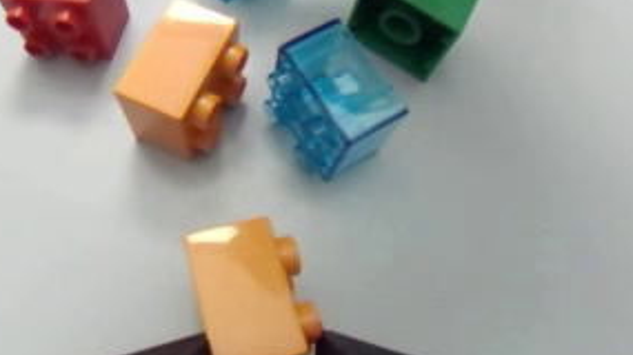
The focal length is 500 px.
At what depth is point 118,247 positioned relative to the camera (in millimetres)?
131

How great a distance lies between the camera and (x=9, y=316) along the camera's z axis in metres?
0.120

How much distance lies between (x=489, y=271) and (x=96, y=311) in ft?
0.381

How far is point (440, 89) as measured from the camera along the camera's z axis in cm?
16.3

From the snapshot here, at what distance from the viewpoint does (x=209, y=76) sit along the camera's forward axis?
0.395 feet

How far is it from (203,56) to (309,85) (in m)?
0.027

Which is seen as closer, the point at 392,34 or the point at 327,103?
the point at 327,103

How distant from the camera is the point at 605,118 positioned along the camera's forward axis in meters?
0.173

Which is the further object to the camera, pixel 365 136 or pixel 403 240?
pixel 403 240

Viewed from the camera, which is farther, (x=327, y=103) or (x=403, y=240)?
(x=403, y=240)

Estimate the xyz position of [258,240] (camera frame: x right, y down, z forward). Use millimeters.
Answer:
(-12, 13, 101)

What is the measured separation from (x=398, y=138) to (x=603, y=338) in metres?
0.099

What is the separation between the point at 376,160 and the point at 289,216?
0.032 meters

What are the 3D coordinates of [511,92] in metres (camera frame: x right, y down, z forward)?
(0.069, -0.031, 0.168)

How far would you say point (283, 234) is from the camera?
14.0 centimetres

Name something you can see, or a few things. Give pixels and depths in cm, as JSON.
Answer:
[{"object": "orange brick", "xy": [247, 298], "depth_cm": 9.6}]

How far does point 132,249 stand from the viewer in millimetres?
132

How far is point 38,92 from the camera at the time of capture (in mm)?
141
